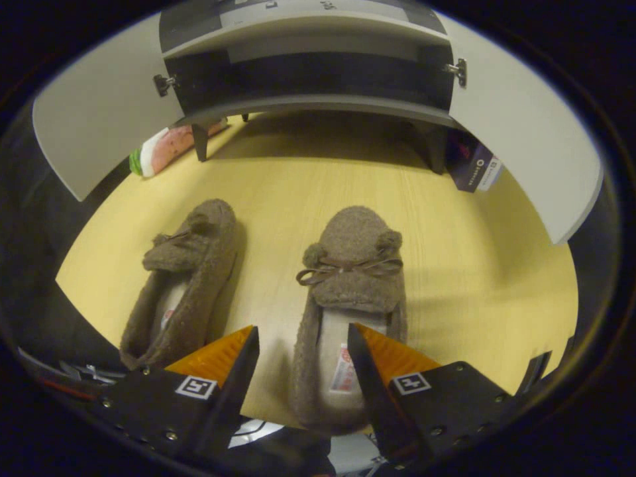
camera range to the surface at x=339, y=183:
31.5 centimetres.
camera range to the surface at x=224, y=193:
31.3 centimetres.
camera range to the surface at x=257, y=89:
27.1 centimetres.
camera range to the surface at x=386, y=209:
27.9 centimetres.
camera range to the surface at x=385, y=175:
32.7 centimetres.
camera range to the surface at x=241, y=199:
30.1 centimetres.
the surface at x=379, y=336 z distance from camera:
12.2 centimetres.
